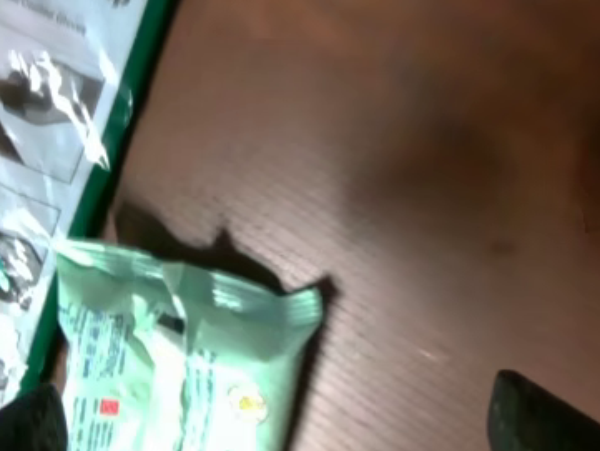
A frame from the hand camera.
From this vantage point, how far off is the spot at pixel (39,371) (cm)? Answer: 18.7 cm
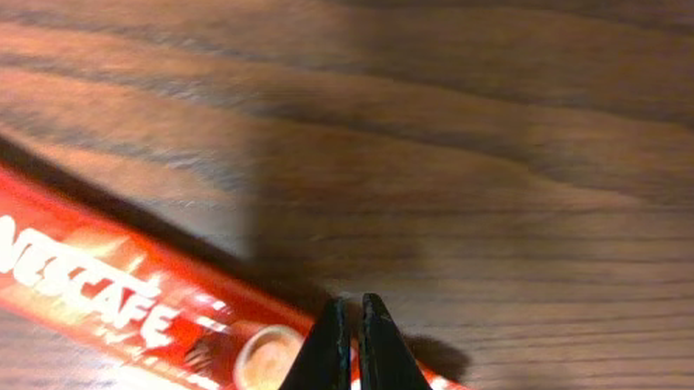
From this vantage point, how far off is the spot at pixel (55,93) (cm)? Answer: 11.4 cm
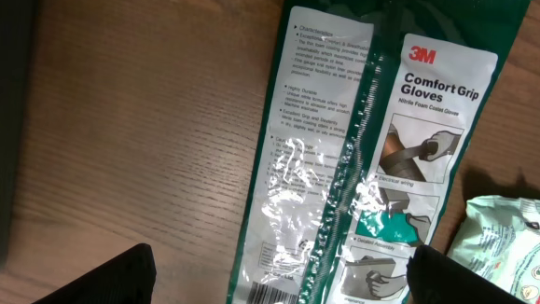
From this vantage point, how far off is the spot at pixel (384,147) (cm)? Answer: 18.7 cm
